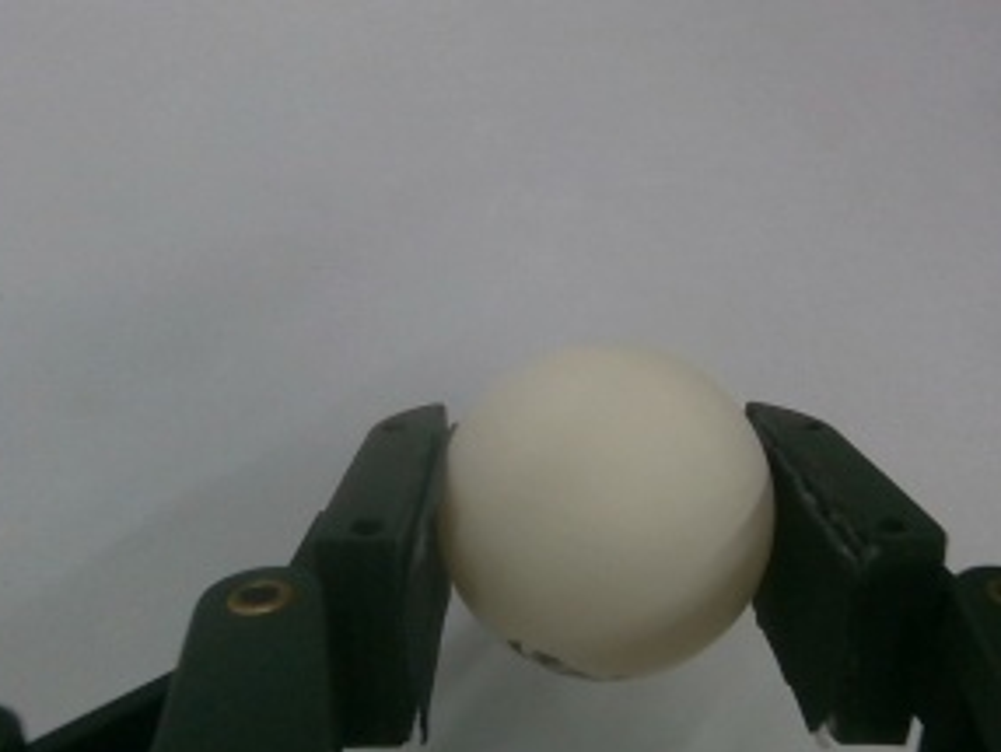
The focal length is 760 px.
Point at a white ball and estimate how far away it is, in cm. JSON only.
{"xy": [607, 508], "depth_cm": 6.7}
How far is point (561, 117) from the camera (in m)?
0.220
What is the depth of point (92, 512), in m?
0.133
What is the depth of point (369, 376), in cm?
15.9
